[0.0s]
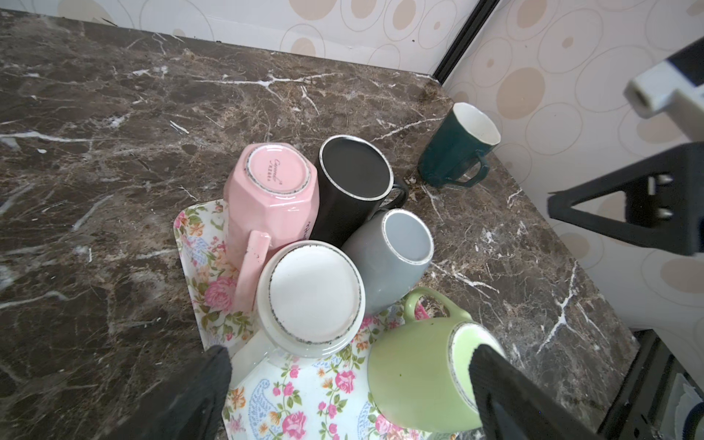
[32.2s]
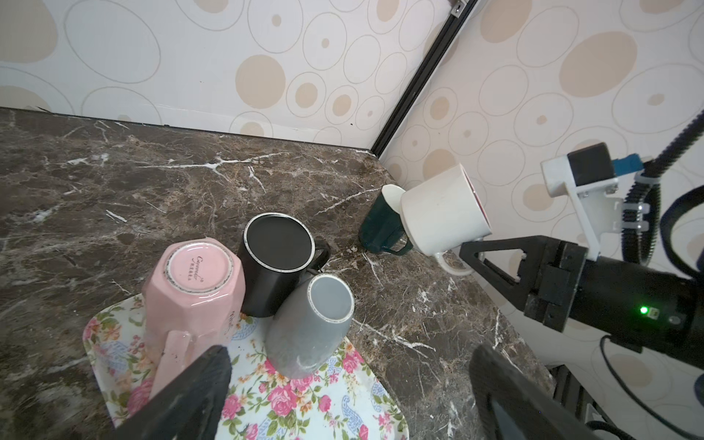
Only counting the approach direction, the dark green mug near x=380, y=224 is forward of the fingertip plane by 320 millimeters.
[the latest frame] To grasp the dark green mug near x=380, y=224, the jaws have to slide right.
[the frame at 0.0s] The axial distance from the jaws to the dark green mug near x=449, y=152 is 313 millimeters.
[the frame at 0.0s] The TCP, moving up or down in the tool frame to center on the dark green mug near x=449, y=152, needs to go 6 millimeters up.
